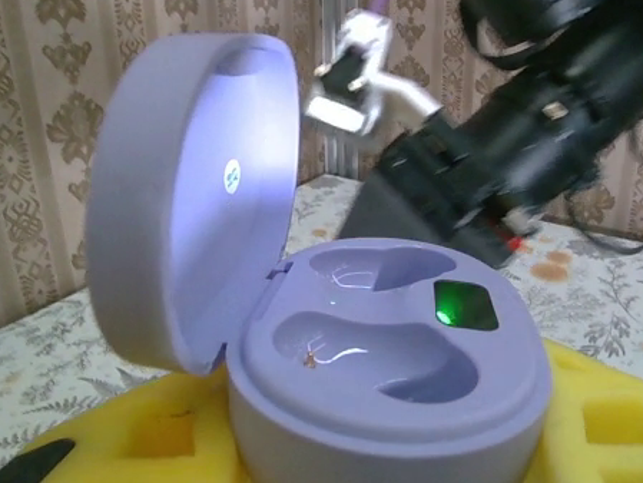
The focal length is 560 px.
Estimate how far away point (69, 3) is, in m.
0.522
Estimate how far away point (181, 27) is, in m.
0.637
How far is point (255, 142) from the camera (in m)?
0.093
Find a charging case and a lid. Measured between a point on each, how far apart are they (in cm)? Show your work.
Charging case: at (385, 360), depth: about 6.9 cm
Lid: at (195, 168), depth: about 7.4 cm
Difference in the image plane: about 3.5 cm
Depth difference = 7.4 - 6.9 = 0.5 cm
Total distance = sqrt(difference in the image plane^2 + depth difference^2) = sqrt(3.5^2 + 0.5^2) = 3.5 cm
